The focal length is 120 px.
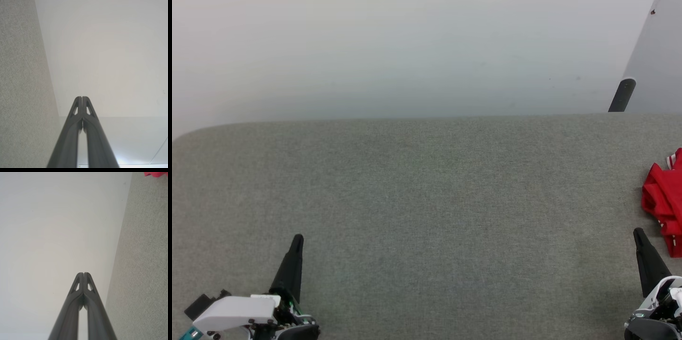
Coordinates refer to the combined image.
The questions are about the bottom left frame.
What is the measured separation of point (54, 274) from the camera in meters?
0.623

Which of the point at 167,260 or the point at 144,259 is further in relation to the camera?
the point at 144,259

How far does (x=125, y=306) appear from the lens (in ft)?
1.015

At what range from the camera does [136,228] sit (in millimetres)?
259

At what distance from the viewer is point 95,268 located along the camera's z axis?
2.056 ft

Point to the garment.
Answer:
(157, 173)

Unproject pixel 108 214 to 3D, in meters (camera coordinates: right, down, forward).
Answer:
(0.115, -0.194, 0.542)

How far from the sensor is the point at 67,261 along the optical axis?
1.968 ft

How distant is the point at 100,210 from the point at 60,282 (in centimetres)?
43.1

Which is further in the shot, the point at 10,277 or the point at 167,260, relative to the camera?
the point at 10,277

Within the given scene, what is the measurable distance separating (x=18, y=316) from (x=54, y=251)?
513mm

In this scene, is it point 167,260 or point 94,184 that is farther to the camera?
point 94,184

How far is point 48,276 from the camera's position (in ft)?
2.052

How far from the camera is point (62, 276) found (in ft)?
2.067

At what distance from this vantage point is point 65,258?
1.937ft

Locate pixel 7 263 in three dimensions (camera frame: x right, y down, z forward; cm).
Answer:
(-38.6, 4.0, 56.9)

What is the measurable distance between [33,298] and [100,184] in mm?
696

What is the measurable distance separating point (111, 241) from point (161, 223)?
0.405 metres
